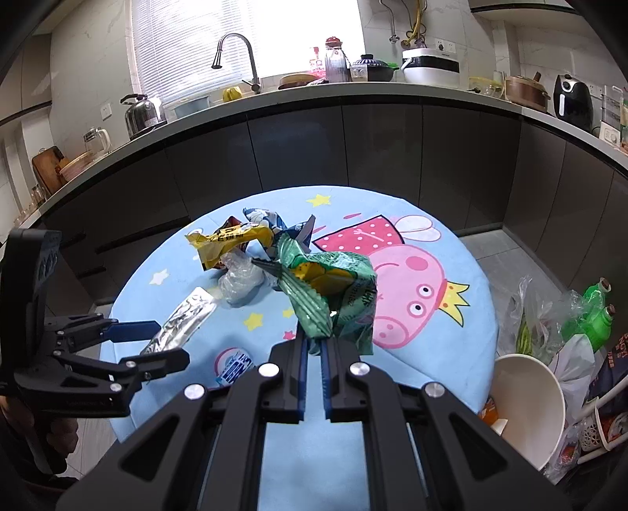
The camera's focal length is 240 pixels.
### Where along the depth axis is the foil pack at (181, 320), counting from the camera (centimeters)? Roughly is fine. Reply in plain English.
The picture puts the foil pack at (181, 320) at a depth of 18 cm.

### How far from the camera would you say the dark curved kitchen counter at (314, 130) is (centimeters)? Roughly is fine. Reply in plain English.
Looking through the camera, the dark curved kitchen counter at (314, 130) is about 77 cm away.

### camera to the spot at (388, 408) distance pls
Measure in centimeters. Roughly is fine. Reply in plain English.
The depth of the spot at (388, 408) is 6 cm.

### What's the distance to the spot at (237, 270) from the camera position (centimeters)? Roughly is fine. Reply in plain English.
Seen from the camera, the spot at (237, 270) lies at a depth of 27 cm.

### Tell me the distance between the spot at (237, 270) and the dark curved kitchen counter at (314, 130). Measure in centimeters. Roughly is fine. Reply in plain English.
The distance of the spot at (237, 270) from the dark curved kitchen counter at (314, 130) is about 70 cm.

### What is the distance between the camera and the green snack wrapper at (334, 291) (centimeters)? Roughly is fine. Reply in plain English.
The range from the camera to the green snack wrapper at (334, 291) is 12 cm.

